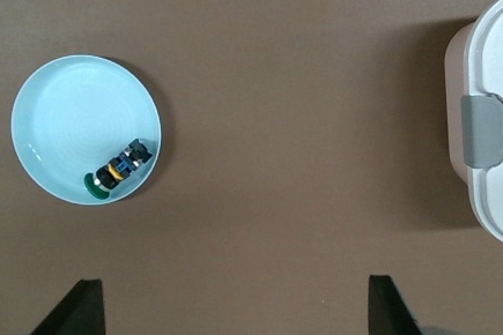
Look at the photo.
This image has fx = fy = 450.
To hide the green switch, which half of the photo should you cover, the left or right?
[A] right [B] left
B
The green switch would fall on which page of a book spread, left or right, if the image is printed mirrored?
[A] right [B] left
A
